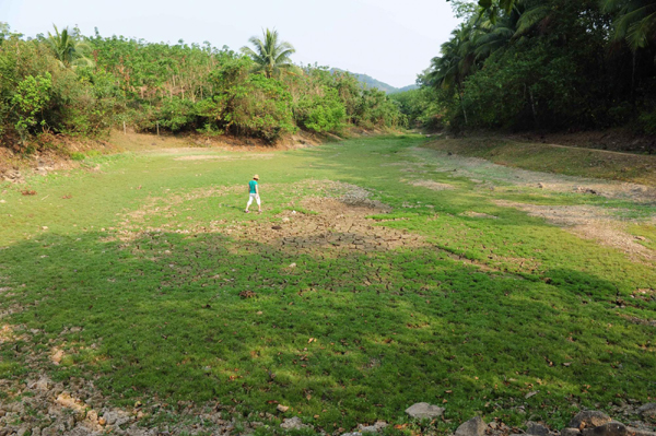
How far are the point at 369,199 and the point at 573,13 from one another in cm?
2419

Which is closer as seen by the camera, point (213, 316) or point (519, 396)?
point (519, 396)

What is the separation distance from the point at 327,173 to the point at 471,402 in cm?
2149

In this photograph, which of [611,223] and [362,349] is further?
[611,223]

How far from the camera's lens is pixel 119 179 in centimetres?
2142

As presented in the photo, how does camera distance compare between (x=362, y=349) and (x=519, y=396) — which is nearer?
(x=519, y=396)

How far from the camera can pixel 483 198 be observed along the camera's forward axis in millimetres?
17031

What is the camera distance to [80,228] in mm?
11992

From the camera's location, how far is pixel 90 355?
559 cm

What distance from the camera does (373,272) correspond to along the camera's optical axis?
8.95m

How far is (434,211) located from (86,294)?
11655 mm

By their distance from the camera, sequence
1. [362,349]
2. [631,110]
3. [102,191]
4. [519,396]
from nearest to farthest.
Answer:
[519,396] → [362,349] → [102,191] → [631,110]

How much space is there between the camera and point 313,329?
21.2 feet

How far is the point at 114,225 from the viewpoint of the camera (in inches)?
492

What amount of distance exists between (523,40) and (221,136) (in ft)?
108

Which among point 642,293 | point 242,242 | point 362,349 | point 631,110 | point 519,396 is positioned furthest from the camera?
point 631,110

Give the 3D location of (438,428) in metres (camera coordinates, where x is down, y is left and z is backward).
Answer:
(2.40, -1.26, -4.22)

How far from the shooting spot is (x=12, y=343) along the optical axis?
19.2 feet

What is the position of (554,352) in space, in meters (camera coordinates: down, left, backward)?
(2.08, -3.51, -5.74)

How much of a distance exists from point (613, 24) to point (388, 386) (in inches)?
1161

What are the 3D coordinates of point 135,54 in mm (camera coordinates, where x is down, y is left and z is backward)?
(-22592, 26583, -51156)

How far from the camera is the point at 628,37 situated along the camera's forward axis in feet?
69.0

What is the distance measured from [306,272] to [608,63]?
1194 inches
